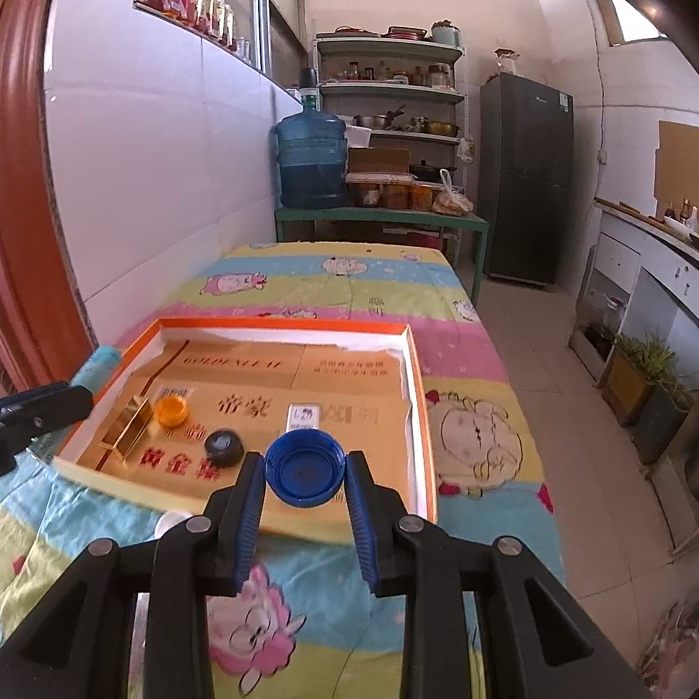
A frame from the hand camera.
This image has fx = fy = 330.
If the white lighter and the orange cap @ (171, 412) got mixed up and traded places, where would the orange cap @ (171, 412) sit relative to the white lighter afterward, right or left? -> Right.
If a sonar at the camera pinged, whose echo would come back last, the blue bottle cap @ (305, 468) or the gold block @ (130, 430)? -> The gold block.
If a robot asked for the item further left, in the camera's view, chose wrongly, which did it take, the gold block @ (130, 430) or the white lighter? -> The white lighter.
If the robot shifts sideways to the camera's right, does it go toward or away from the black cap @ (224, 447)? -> Away from.
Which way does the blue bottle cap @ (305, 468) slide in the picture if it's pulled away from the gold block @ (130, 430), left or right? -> Right.
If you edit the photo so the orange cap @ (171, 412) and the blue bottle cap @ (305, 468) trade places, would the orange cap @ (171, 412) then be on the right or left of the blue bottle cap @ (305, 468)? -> Right.
